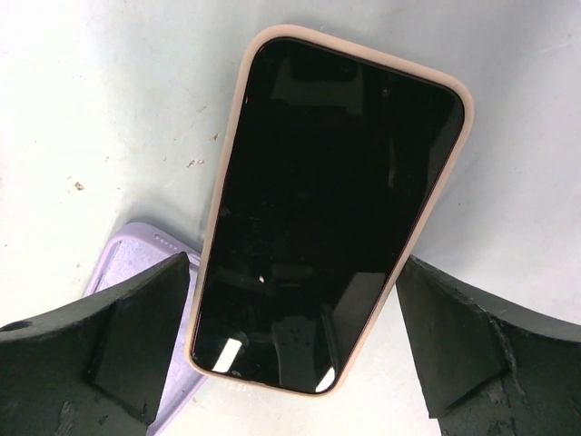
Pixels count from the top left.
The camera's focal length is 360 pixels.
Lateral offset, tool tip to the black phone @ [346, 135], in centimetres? Just about 1.8 cm to the right.
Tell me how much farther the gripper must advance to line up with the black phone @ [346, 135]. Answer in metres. Around 0.015 m forward.
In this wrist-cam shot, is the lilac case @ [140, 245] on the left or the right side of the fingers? Looks like left.
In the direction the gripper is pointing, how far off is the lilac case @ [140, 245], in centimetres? The lilac case @ [140, 245]: 1.3 cm.
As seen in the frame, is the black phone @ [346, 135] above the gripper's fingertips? Yes.
